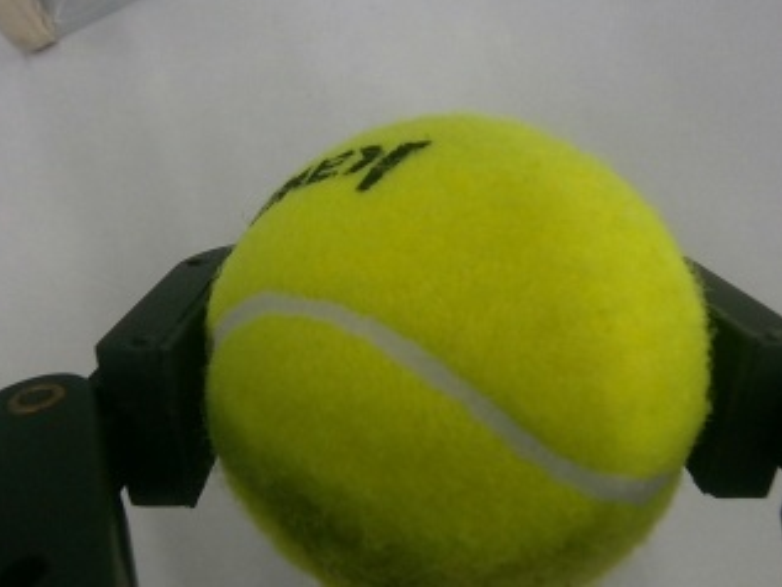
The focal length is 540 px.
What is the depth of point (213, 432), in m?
0.071
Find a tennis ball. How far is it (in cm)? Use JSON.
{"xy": [460, 368], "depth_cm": 5.6}
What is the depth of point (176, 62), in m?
0.154
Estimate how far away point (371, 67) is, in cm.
14.9
